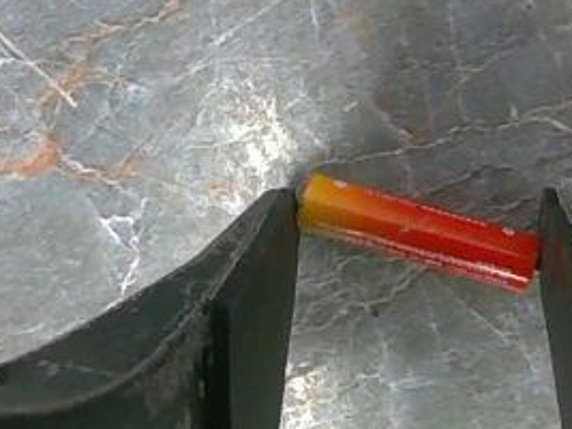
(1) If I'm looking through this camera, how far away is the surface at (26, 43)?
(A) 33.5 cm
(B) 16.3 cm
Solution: B
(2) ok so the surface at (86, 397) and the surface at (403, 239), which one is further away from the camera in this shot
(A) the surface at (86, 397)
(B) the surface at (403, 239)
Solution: B
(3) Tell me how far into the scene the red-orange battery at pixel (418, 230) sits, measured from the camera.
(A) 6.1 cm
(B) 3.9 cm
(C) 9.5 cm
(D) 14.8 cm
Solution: D
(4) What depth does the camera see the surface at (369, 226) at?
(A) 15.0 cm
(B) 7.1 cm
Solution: A
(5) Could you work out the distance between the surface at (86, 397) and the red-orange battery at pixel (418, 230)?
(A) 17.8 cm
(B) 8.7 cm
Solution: B
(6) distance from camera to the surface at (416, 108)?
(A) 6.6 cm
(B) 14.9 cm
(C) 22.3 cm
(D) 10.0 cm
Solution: B
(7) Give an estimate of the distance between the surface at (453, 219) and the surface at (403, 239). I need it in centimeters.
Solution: 0.9 cm
